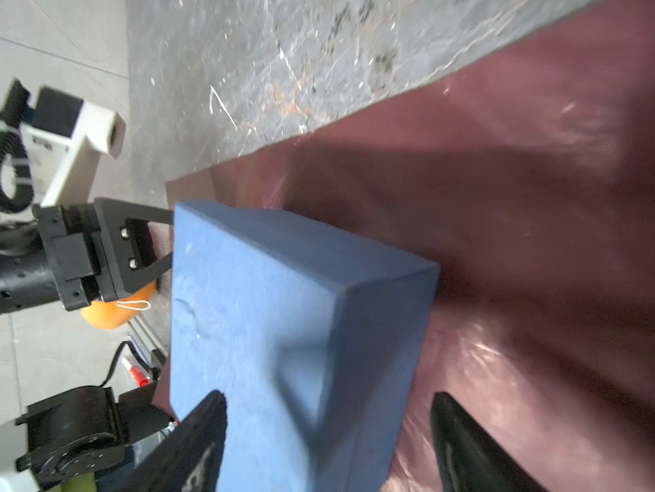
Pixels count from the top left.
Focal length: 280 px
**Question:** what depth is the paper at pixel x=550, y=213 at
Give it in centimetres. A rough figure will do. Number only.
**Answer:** 10

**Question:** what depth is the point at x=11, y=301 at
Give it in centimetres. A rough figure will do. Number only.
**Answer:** 20

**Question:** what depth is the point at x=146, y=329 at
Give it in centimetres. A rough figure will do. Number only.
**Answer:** 52

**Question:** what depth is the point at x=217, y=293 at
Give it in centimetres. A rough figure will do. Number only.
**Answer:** 13

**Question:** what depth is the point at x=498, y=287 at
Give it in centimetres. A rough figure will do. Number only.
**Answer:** 11

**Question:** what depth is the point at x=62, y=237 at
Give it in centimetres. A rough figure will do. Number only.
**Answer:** 18

